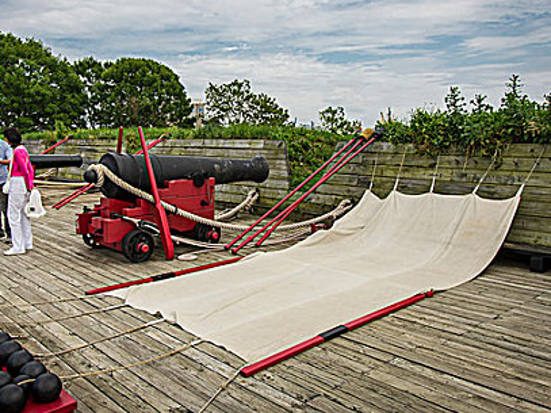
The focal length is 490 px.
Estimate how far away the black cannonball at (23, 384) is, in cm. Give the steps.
Edges: (14, 377), (30, 393)
Real size ≈ 9.4 cm
Size in pixels = √((30 − 14)² + (393 − 377)²) = 23 px
Depth = focal length × real size / size in pixels = 490 × 9.4 / 23 = 200.3 cm
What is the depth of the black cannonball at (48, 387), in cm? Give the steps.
Edges: (30, 387), (62, 387)
Real size ≈ 13.0 cm
Size in pixels = 62 − 30 = 32 px
Depth = focal length × real size / size in pixels = 490 × 13.0 / 32 = 199.1 cm
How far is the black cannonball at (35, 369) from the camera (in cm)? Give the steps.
Edges: (19, 369), (47, 369)
Real size ≈ 11.8 cm
Size in pixels = 47 − 19 = 28 px
Depth = focal length × real size / size in pixels = 490 × 11.8 / 28 = 206.5 cm
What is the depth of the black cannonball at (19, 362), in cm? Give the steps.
Edges: (7, 370), (28, 351)
Real size ≈ 12.4 cm
Size in pixels = √((28 − 7)² + (370 − 351)²) = 28 px
Depth = focal length × real size / size in pixels = 490 × 12.4 / 28 = 217.0 cm
